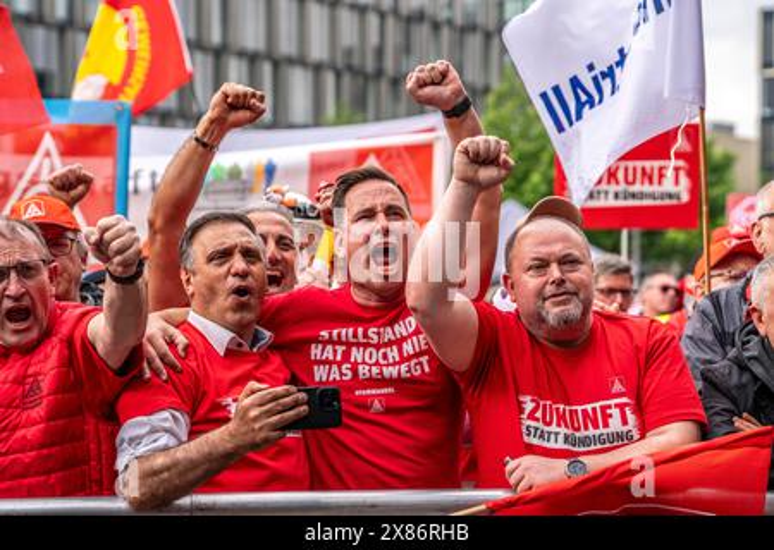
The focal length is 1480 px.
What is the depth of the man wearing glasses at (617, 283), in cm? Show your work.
Edge pixels: (614, 255), (614, 311)
Physical size ≈ 29.8 cm
Apparent size = 311 − 255 = 56 px
Depth = focal length × physical size / apparent size = 1480 × 29.8 / 56 = 787.6 cm
